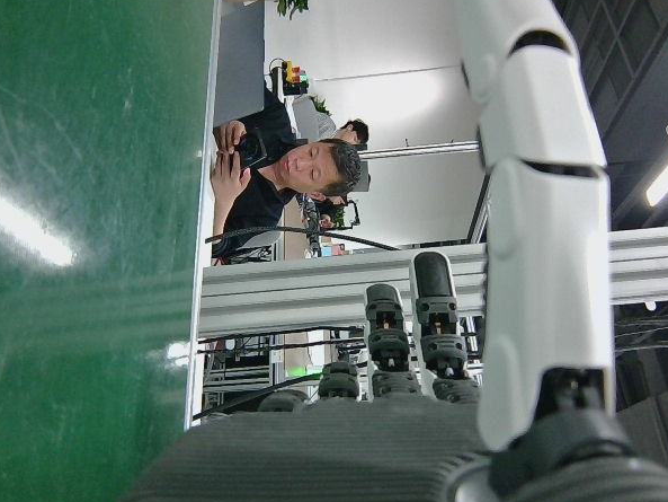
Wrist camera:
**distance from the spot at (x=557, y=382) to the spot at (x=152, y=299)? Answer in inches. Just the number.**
9.0

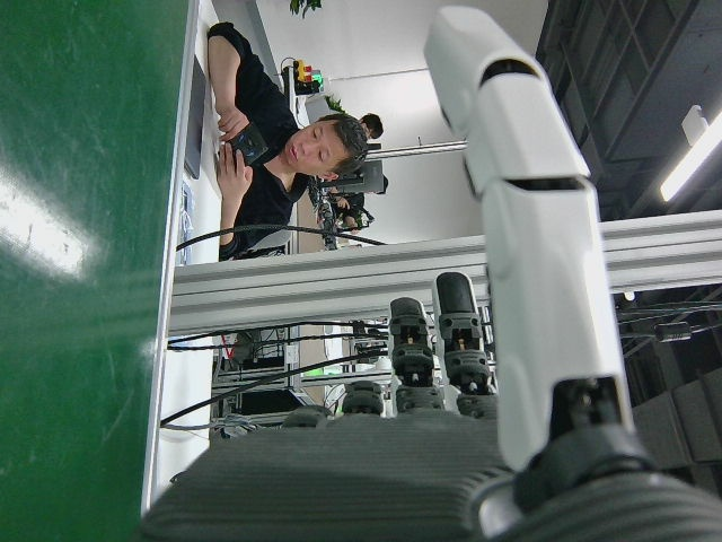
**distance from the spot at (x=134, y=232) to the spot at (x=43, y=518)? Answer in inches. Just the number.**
6.2

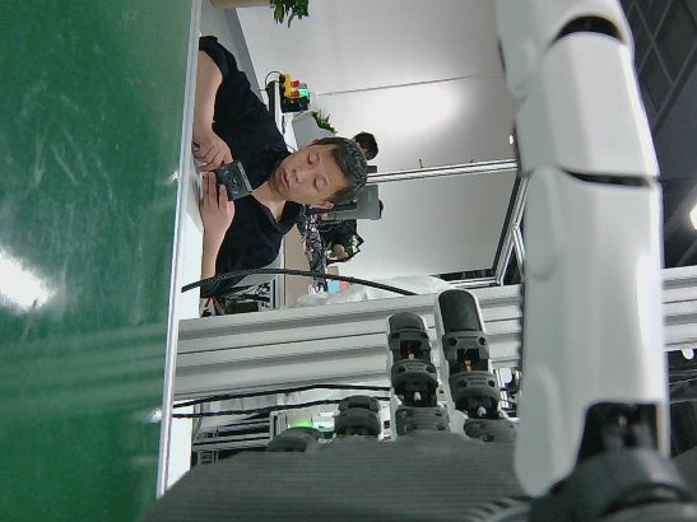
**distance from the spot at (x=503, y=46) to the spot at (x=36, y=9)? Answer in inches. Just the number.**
7.9

